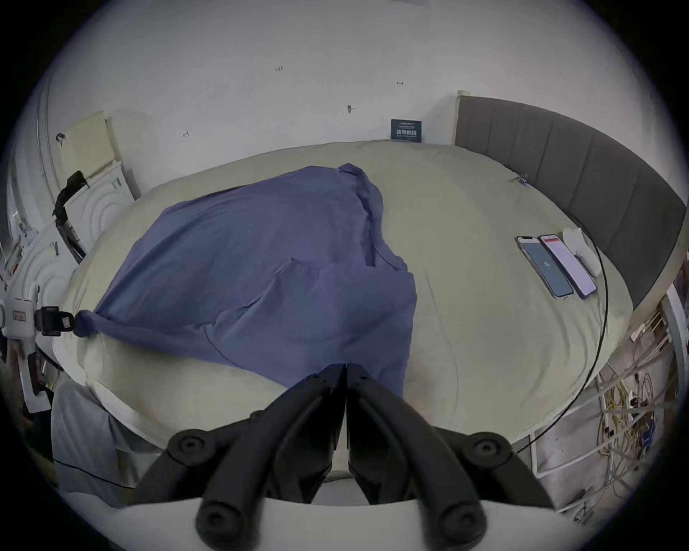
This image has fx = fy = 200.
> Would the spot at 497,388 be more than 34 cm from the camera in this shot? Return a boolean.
False
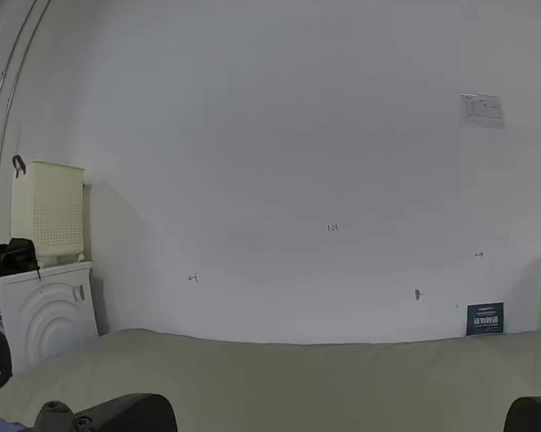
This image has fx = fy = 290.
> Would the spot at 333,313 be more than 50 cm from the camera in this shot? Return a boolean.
True
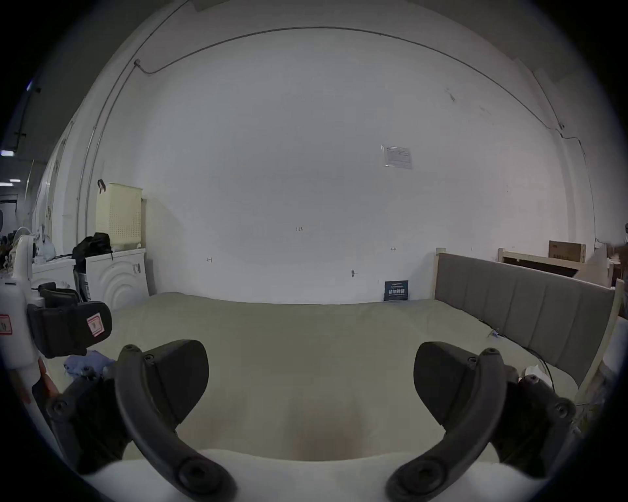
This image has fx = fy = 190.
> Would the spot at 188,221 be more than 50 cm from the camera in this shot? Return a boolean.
True
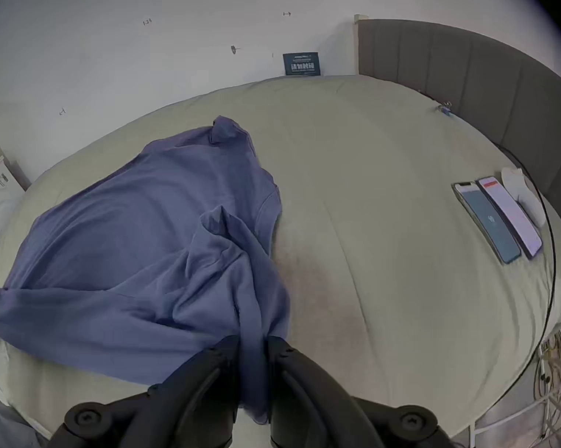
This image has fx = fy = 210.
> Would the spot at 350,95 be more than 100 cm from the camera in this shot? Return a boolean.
False
